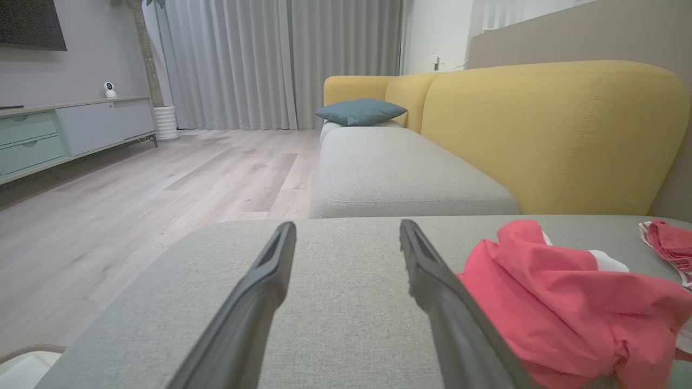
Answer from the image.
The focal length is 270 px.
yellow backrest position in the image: (551, 130)
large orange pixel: Not visible
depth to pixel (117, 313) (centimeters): 30.5
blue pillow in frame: Yes
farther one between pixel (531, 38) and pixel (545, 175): pixel (531, 38)
